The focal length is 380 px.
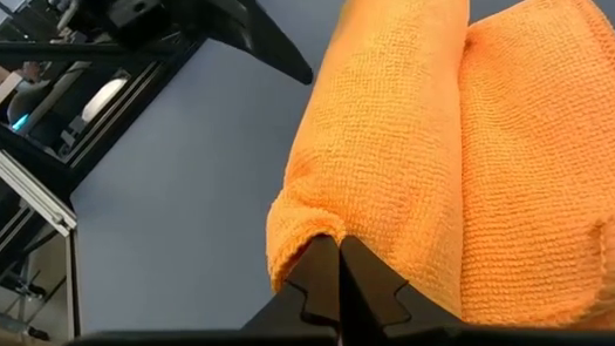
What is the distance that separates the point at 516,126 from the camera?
15.4 centimetres

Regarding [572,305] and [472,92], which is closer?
[572,305]

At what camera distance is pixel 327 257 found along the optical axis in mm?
88

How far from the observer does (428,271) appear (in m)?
0.113

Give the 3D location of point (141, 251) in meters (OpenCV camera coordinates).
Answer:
(-0.137, 0.064, 0.307)

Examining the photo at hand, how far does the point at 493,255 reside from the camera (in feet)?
0.422

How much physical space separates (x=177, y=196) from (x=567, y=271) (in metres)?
0.282

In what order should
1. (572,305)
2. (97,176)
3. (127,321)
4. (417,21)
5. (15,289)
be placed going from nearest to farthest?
(572,305) → (417,21) → (127,321) → (97,176) → (15,289)

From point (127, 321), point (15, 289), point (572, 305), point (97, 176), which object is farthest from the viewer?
point (15, 289)

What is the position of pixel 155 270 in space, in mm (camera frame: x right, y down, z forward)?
(-113, 72, 277)

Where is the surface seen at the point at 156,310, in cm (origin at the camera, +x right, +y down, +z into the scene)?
(-10.0, 9.1, 24.7)

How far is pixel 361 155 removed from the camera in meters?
0.123

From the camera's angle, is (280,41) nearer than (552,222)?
No

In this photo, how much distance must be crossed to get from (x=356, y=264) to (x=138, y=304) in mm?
232

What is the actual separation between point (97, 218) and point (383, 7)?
14.61 inches

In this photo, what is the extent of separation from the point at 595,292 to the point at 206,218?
23.0 centimetres

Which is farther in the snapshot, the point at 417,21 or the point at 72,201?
the point at 72,201

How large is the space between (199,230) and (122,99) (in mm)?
361

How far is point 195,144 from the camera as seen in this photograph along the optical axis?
36.5 cm

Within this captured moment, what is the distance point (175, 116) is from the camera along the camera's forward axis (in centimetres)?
44.2

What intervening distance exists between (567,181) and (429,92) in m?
0.055

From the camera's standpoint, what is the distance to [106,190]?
1.439 feet

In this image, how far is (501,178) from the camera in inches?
5.61
